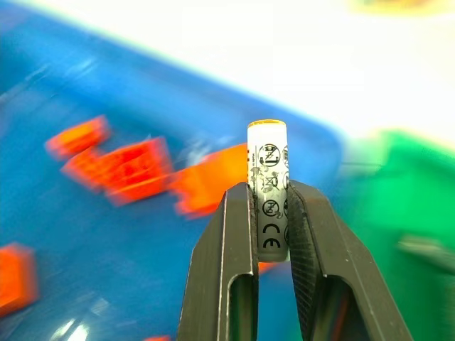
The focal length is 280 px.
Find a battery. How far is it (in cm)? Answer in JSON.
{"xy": [267, 134], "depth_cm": 9.6}
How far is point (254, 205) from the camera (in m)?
0.090
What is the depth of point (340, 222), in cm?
6.9
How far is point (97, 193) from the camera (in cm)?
18.1
